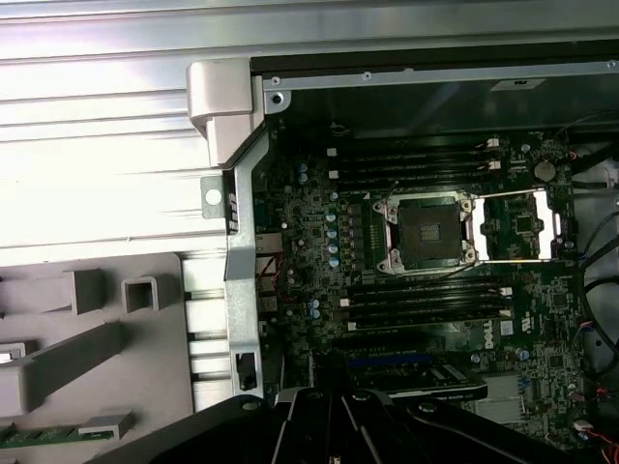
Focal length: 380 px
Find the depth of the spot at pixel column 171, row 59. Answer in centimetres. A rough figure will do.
37 cm.
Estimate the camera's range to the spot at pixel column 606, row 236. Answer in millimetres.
376 mm.
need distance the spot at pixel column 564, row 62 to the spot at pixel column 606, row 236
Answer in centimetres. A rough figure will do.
25 cm.
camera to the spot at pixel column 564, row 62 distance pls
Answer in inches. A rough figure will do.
8 in.
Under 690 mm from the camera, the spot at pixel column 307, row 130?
Yes.
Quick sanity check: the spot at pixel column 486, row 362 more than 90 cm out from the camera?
No.
